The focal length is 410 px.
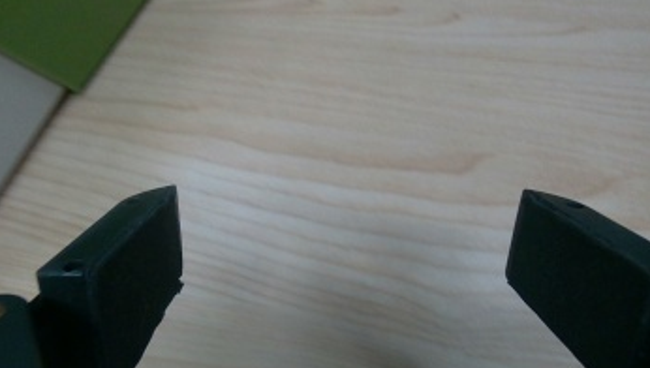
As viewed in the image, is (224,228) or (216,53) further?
(216,53)

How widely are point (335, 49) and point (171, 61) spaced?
88mm

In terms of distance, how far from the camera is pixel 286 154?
0.181 metres

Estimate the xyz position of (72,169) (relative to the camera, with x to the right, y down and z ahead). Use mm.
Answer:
(-114, -6, 178)

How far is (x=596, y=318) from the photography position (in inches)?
2.76

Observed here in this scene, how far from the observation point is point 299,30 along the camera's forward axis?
22.9 centimetres

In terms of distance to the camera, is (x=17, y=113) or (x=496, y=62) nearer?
(x=17, y=113)

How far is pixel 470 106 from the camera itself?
0.641ft

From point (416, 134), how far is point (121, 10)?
17.4cm

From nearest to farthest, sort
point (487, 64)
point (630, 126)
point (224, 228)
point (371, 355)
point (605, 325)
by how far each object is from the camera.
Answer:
point (605, 325) → point (371, 355) → point (224, 228) → point (630, 126) → point (487, 64)

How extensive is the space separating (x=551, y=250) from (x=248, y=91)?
6.26 inches

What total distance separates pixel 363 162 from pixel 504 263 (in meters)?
0.068

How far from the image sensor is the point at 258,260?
0.155 meters

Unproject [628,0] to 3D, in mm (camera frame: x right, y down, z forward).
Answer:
(169, -102, 237)

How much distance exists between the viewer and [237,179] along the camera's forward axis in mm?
175

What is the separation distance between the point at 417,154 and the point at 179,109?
0.378 feet

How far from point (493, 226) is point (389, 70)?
0.309 feet

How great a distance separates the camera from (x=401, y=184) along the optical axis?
172mm

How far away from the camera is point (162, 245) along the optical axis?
79 mm

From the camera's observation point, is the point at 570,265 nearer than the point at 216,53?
Yes

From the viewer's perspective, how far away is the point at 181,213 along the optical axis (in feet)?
0.545

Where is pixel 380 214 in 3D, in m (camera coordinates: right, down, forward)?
(0.022, 0.012, 0.164)

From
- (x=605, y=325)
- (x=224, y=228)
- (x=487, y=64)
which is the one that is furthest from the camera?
(x=487, y=64)
